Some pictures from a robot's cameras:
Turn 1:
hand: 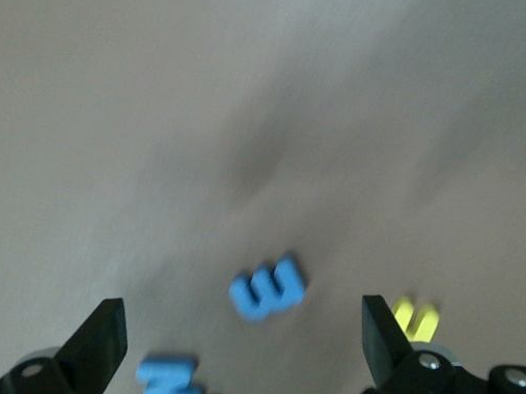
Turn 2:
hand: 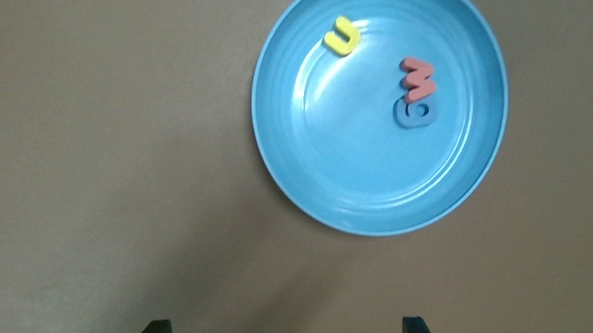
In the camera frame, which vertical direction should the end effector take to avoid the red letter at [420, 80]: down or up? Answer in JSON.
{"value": "down"}
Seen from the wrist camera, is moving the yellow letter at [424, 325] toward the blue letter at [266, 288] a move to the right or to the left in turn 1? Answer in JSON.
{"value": "left"}
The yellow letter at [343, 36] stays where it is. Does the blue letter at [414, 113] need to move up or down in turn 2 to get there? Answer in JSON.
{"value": "up"}
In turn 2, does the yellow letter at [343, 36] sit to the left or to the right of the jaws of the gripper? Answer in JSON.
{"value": "right"}
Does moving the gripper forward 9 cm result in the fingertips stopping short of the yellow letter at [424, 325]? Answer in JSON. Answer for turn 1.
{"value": false}
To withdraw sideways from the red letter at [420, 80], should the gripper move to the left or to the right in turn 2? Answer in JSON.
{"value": "left"}
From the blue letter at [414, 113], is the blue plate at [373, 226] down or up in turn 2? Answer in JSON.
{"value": "down"}
